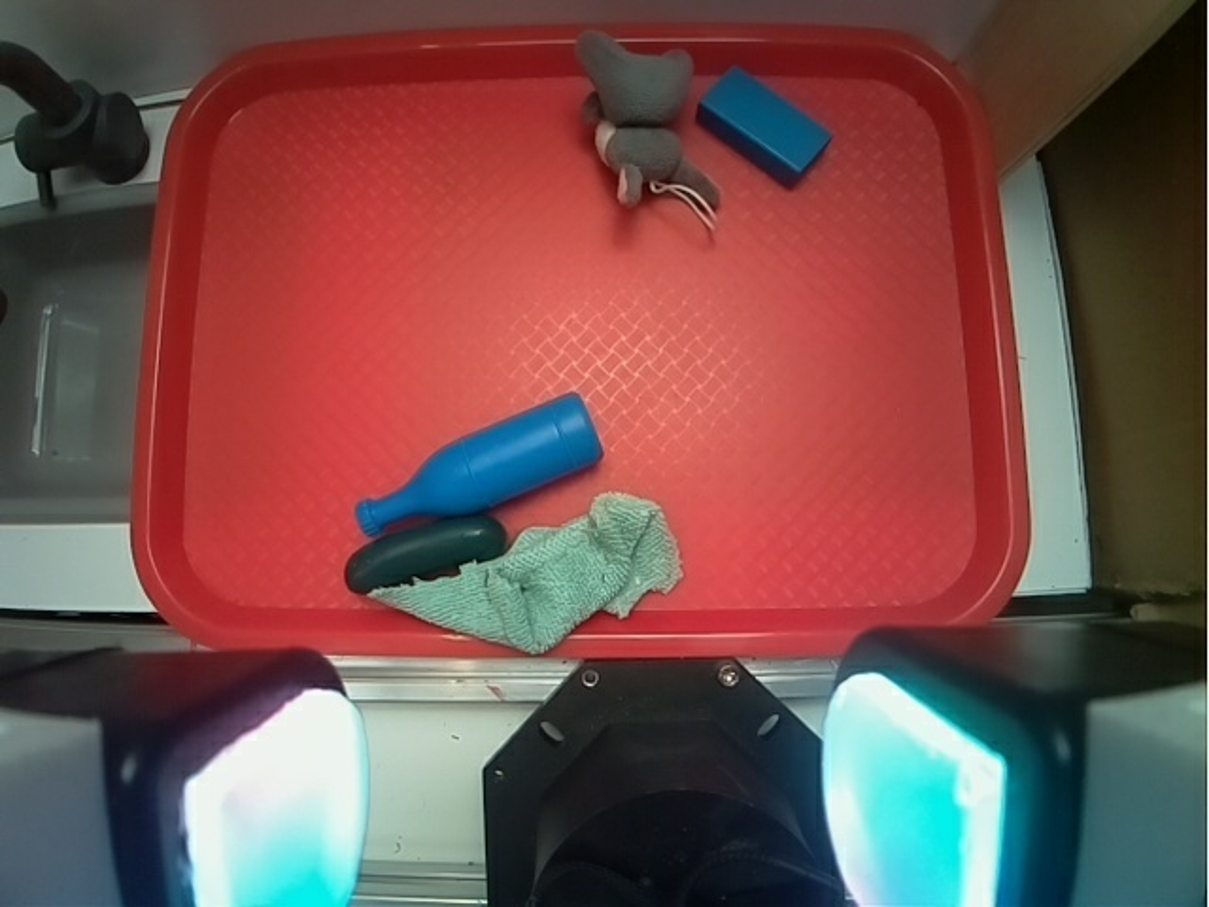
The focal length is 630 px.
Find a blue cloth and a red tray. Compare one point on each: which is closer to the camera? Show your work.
Blue cloth: at (550, 577), depth ~ 27.1 cm
Red tray: at (191, 341), depth ~ 30.5 cm
Comparison: 27.1 < 30.5
Closer: blue cloth
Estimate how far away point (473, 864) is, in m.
0.280
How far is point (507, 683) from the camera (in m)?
0.286
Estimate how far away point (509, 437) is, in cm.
27.5
